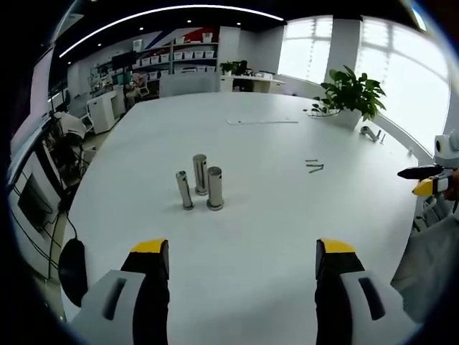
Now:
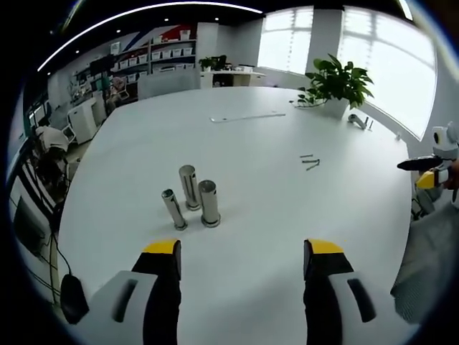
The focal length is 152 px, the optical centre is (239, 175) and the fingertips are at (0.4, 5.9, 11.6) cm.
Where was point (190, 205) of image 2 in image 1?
[199, 190]
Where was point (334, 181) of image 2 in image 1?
[336, 186]
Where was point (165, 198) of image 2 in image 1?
[178, 177]
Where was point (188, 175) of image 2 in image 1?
[200, 161]
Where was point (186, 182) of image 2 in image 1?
[198, 168]
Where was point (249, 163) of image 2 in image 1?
[257, 162]
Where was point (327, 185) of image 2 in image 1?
[329, 189]
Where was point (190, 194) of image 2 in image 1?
[200, 180]
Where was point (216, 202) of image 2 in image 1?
[221, 188]
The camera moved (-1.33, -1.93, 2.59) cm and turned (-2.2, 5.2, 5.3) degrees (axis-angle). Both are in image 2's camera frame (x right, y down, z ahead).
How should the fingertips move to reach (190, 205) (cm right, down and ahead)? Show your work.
Match in image 1: (199, 190)
Lens distortion: small
With the camera's turn undone = (199, 190) rotated by (2.2, -5.2, -5.3) degrees = (185, 189)
Parallax in y = 189 - 205 = -16 px
Pixels from centre = 189 - 175 = 14 px
Depth = (focal length · move down - pixels from centre · move ahead) / parallax = (152 · (-1.93) - 14 · 2.59) / (-16) = (-293.36 - 36.26) / (-16) = -329.62 / (-16) = 20.6 cm
Right of the camera ≈ -7.0 cm
Down from the camera ≈ 4.3 cm
From the fingertips = (right, down, depth) - fingertips = (-7.0, 4.3, 20.6) - (0.4, 5.9, 11.6) = (-7.4, -1.6, 9.0) cm
Would the fingertips close on that exact spot? no
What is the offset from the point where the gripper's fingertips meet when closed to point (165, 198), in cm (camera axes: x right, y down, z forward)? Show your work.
Match in image 1: (178, 177)
Lens distortion: too large to triangulate
Estimated depth ≈ 13.9 cm
Right of the camera ≈ -7.5 cm
Down from the camera ≈ 2.3 cm
From the fingertips = (right, down, depth) - fingertips = (-7.5, 2.3, 13.9) - (0.4, 5.9, 11.6) = (-7.9, -3.6, 2.3) cm
Would the fingertips close on that exact spot? no
